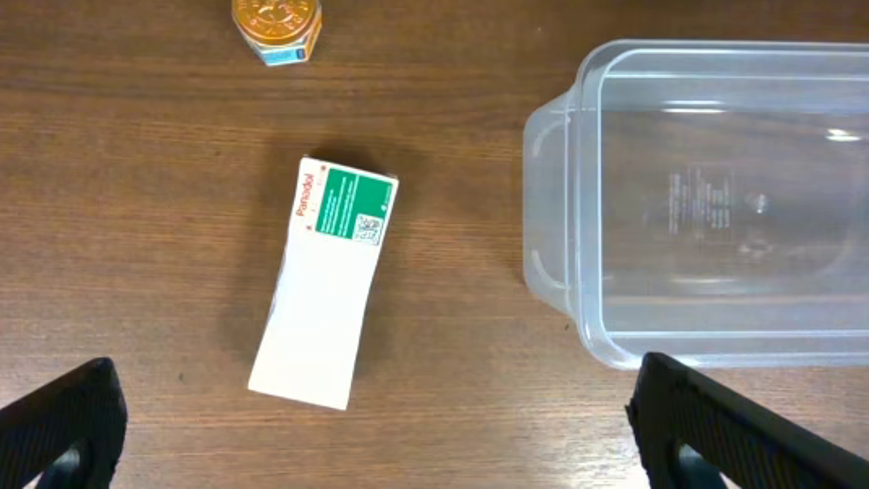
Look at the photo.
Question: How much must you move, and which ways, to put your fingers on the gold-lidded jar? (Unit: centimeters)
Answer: 5.1 centimeters left, 4.5 centimeters up, 19.0 centimeters forward

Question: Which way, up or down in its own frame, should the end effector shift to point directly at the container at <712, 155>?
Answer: down

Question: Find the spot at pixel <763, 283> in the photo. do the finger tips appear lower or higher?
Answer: lower

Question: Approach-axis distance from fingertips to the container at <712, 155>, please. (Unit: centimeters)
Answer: 22.7 centimeters

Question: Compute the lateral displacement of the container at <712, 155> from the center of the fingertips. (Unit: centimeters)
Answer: 19.9 centimeters right

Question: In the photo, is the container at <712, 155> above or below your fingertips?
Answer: above

